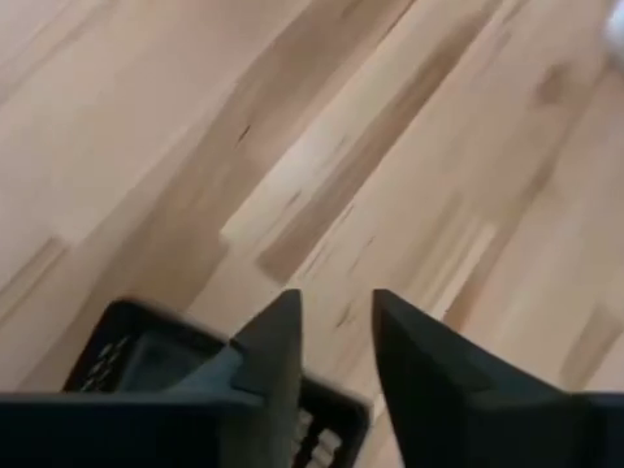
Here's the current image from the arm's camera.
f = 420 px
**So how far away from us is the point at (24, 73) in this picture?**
7.1 inches.

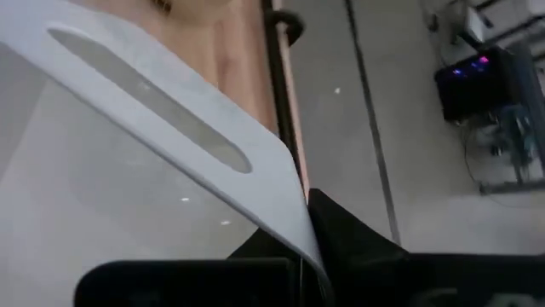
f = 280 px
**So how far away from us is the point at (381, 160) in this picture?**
80.3 inches.

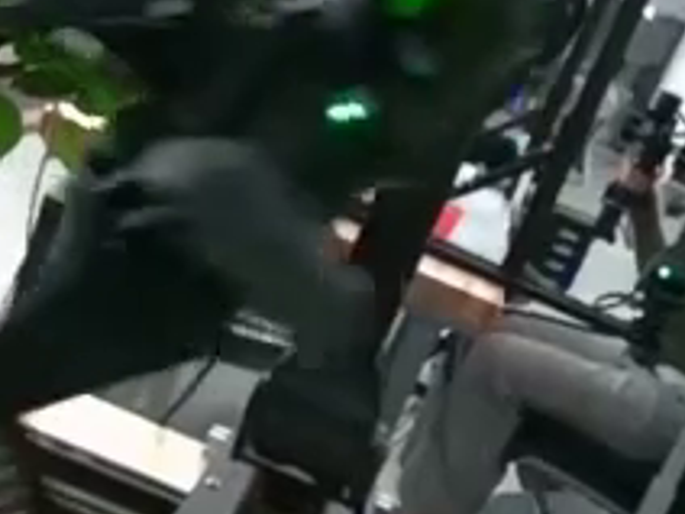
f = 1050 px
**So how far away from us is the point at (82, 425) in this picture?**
31.0 inches.

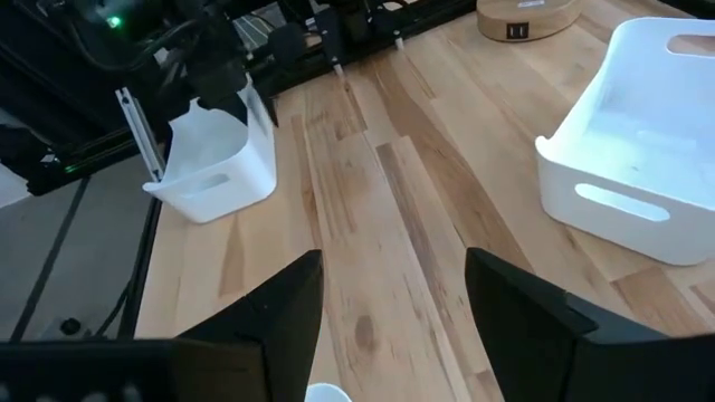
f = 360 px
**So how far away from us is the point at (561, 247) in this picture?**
12.1 inches.

